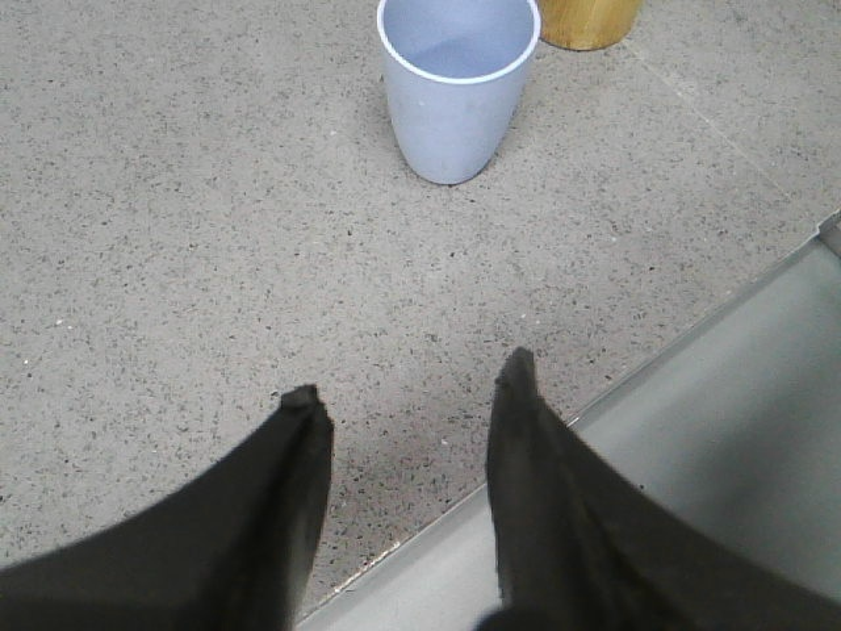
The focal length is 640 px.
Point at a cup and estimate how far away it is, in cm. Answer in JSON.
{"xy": [456, 55], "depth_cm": 36.8}
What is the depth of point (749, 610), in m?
0.06
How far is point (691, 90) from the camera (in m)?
0.43
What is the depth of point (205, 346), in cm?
35.0
